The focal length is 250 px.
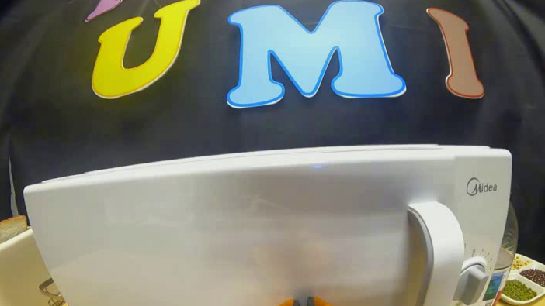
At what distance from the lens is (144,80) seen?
1.677 ft

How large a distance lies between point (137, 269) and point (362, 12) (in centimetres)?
65.0

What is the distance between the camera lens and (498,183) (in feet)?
0.409

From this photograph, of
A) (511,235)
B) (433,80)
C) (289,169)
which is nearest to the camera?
(289,169)

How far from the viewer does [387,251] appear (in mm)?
121

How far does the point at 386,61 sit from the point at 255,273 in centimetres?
52.1

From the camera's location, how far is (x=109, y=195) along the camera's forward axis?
0.132 meters

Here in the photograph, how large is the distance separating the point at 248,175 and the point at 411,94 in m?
0.483

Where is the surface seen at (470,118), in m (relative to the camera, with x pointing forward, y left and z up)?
(0.470, -0.457, 0.124)

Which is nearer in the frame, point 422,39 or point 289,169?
point 289,169

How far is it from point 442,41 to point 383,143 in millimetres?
368

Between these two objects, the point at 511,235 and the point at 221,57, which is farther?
the point at 221,57

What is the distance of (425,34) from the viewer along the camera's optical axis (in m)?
0.472

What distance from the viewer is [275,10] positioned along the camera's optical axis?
50.1cm

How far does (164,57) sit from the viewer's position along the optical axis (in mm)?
511

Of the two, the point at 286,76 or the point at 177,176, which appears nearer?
the point at 177,176

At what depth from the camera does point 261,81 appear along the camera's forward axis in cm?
49.0

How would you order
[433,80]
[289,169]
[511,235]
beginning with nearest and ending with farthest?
[289,169]
[511,235]
[433,80]

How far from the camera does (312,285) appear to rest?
0.124m

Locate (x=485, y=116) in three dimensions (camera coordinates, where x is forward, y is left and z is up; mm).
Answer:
(468, -516, 140)

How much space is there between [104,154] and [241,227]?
55.1 cm

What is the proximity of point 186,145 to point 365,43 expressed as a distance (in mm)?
441

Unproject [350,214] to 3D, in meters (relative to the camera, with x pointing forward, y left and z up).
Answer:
(0.124, -0.040, -0.036)
